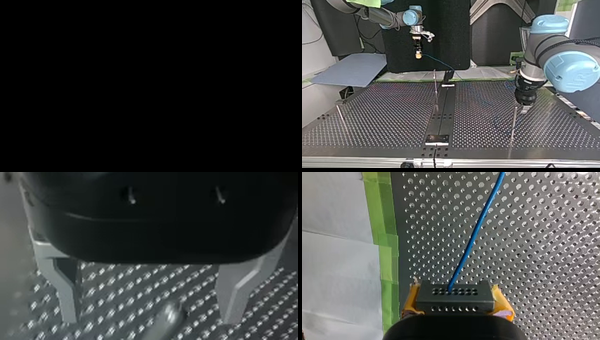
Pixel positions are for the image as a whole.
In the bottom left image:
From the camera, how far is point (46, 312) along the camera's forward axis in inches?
13.30

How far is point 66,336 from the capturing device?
1.080 feet

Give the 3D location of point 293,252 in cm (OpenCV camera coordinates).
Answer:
(19.8, -0.4, 57.2)

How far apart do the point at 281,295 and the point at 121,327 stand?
225 mm

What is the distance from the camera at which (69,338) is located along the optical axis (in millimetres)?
329

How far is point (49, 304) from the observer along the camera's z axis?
1.131ft

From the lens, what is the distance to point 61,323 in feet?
1.103

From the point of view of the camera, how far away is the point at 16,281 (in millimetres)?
348

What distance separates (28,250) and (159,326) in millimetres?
239

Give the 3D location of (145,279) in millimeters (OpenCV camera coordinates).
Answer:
(-4, 25, 416)

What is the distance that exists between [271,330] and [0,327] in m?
0.281

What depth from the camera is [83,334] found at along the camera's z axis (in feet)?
1.109

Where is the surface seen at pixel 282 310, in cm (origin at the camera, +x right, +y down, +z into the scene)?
(15.4, 6.3, 47.2)

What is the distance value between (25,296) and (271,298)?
28.4 centimetres

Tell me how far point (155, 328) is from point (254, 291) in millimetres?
323

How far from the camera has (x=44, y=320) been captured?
1.088ft

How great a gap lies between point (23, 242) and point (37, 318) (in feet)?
0.289

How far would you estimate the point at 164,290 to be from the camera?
41.6cm
